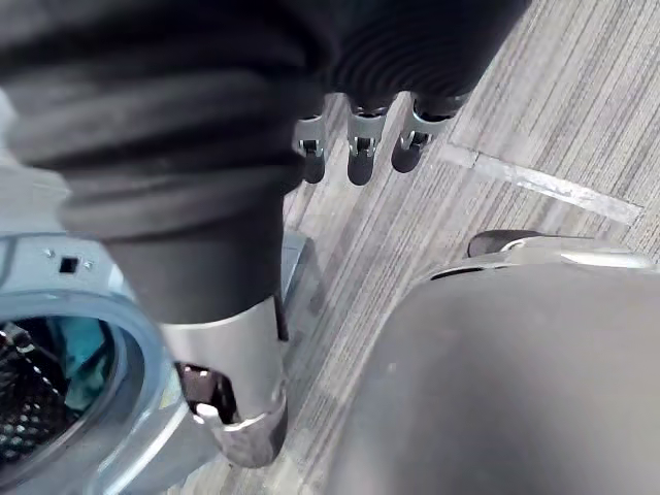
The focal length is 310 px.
Question: So how far away from us is pixel (529, 45) in this picture? Roughly is fine.
Answer: 18 inches.

Question: Judge whether pixel (428, 318) lies more than 6.3 inches away from the camera. Reply YES or NO.
Answer: NO.

Question: Report the depth value at pixel (140, 334). Roughly is fine.
Answer: 15 inches.

